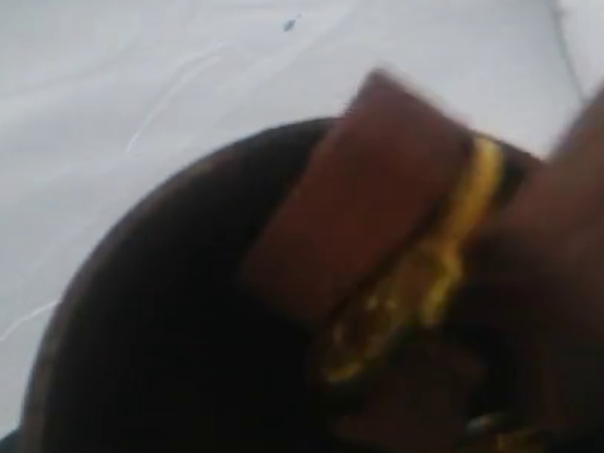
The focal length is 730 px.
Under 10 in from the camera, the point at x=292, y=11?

No.

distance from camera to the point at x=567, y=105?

59.7 cm.

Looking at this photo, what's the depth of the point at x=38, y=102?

Somewhere near 54.4 cm.

